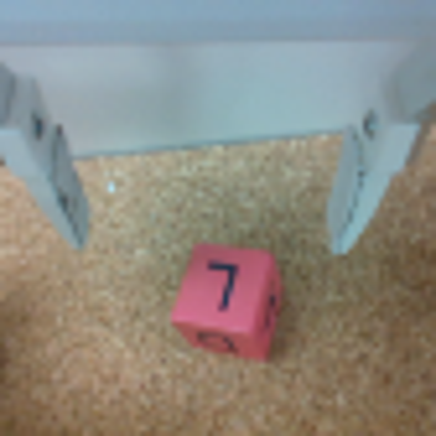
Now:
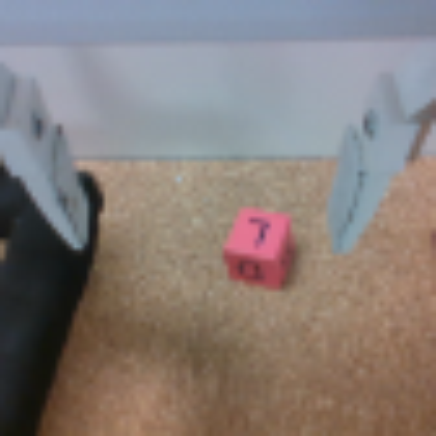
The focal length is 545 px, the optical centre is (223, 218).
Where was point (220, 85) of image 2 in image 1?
[145, 47]
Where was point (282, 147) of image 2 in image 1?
[257, 126]
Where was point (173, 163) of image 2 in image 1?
[104, 161]
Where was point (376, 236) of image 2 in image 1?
[406, 258]
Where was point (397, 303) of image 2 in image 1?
out of view
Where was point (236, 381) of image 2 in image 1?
out of view
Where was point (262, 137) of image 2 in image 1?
[224, 115]
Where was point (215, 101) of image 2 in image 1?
[143, 71]
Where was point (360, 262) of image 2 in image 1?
[386, 304]
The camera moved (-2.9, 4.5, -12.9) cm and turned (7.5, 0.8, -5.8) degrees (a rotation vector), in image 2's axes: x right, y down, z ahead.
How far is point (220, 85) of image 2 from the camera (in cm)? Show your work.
Match in image 1: (145, 47)
Lens distortion: small
Corrected for the turn = (145, 47) rotated by (-7.5, -0.8, 5.8) degrees = (153, 115)
Disparity in x = 153 − 220 = -67 px
Pixels from centre = 153 − 223 = -70 px
Depth = (focal length × move right − pixels from centre × move ahead) / disparity = (545 × (-2.9) − (-70) × (-12.9)) / (-67) = (-1580.5 − 903) / (-67) = -2483.5 / (-67) = 37.1 cm
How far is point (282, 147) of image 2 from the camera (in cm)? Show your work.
Match in image 1: (257, 126)
Lens distortion: small
Corrected for the turn = (257, 126) rotated by (-7.5, -0.8, 5.8) degrees = (254, 202)
Disparity in y = 202 − 147 = 55 px
Pixels from centre = 202 − 218 = -16 px
Depth = (focal length × move down − pixels from centre × move ahead) / disparity = (545 × 4.5 − (-16) × (-12.9)) / 55 = (2452.5 − 206.4) / 55 = 2246.1 / 55 = 40.8 cm
